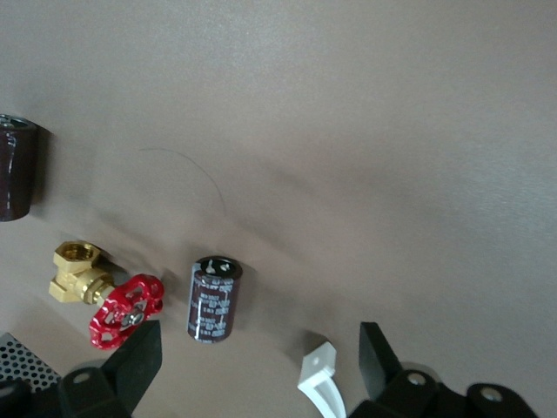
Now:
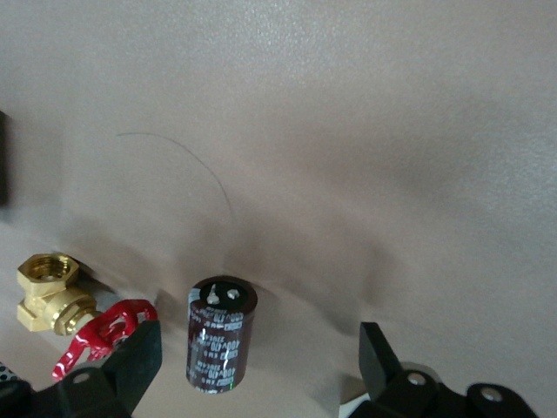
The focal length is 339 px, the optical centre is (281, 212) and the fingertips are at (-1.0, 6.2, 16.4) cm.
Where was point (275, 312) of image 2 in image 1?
[255, 282]
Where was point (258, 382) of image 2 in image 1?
[242, 341]
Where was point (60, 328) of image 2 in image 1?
[88, 298]
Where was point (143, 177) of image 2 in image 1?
[157, 181]
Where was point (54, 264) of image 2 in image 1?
[80, 250]
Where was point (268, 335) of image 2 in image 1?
[250, 301]
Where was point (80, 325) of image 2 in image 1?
[105, 294]
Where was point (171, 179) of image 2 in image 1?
[179, 183]
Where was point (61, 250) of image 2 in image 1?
[85, 239]
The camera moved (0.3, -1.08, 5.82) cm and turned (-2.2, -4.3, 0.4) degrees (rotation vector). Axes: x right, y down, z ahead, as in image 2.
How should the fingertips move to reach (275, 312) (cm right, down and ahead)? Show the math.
Same point in image 1: (255, 282)
Lens distortion: small
With the camera's turn undone = (255, 282) rotated by (2.2, 4.3, -0.4) degrees = (281, 268)
Disparity in y = 268 − 312 = -44 px
Pixels from centre = 268 − 212 = 56 px
Depth = (focal length × move down − pixels from centre × move ahead) ÷ disparity = (339 × (-1.08) − 56 × 5.82) ÷ (-44) = (-366.12 − 325.92) ÷ (-44) = -692.04 ÷ (-44) = 15.7 cm
Right of the camera = (x − centre x) × depth ÷ focal length = (275 − 281) × 15.7 ÷ 339 = -0.3 cm
Down from the camera = (y − centre y) × depth ÷ focal length = (312 − 212) × 15.7 ÷ 339 = 4.6 cm
Offset = (right, down, depth) − fingertips = (-0.3, 4.6, 15.7) − (-1.0, 6.2, 16.4) = (0.7, -1.6, -0.7) cm
Between the fingers? maybe
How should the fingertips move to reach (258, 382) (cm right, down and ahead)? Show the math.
Same point in image 1: (242, 341)
Lens distortion: small
With the camera's turn undone = (242, 341) rotated by (2.2, 4.3, -0.4) degrees = (269, 326)
Disparity in y = 326 − 382 = -56 px
Pixels from centre = 326 − 212 = 114 px
Depth = (focal length × move down − pixels from centre × move ahead) ÷ disparity = (339 × (-1.08) − 114 × 5.82) ÷ (-56) = (-366.12 − 663.48) ÷ (-56) = -1029.6 ÷ (-56) = 18.4 cm
Right of the camera = (x − centre x) × depth ÷ focal length = (258 − 281) × 18.4 ÷ 339 = -1.2 cm
Down from the camera = (y − centre y) × depth ÷ focal length = (382 − 212) × 18.4 ÷ 339 = 9.2 cm
Offset = (right, down, depth) − fingertips = (-1.2, 9.2, 18.4) − (-1.0, 6.2, 16.4) = (-0.2, 3.0, 2.0) cm
Between the fingers? no
